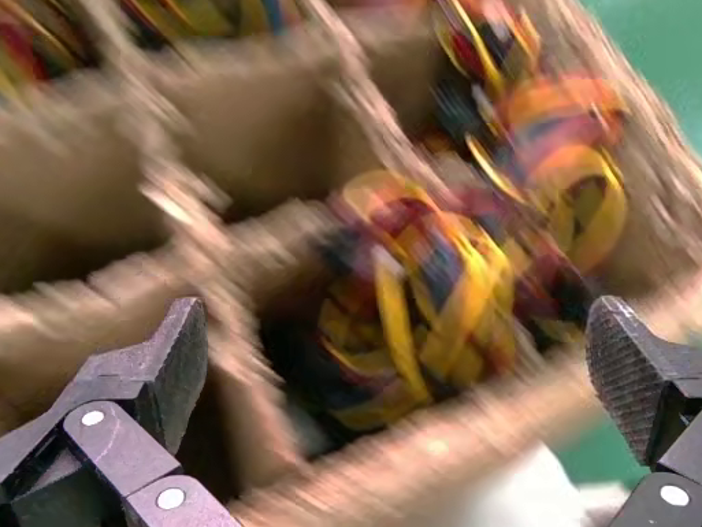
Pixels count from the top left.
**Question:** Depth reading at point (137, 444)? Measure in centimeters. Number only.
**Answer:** 9.1

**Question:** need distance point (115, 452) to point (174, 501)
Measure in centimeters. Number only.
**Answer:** 1.6

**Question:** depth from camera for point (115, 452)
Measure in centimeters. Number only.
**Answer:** 9.0

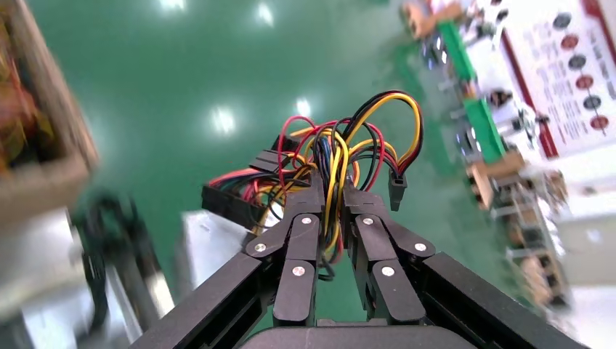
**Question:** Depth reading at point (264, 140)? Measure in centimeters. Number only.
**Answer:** 77.5

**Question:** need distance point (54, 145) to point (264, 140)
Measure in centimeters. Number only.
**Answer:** 43.9

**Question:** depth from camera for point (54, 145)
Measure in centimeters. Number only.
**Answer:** 39.2

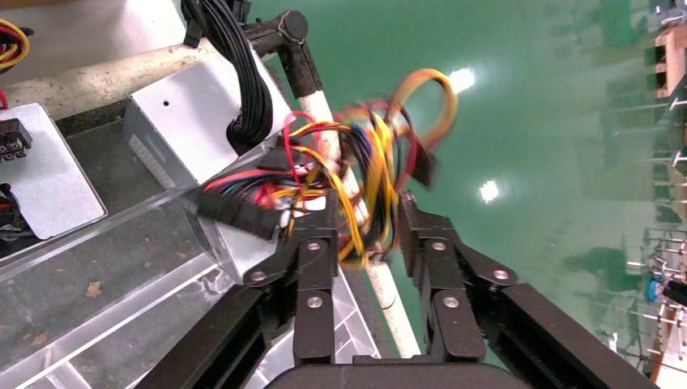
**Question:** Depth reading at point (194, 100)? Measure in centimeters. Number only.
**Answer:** 19.2

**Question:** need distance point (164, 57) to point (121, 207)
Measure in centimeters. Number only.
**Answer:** 12.2

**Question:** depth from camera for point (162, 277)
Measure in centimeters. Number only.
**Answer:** 30.0

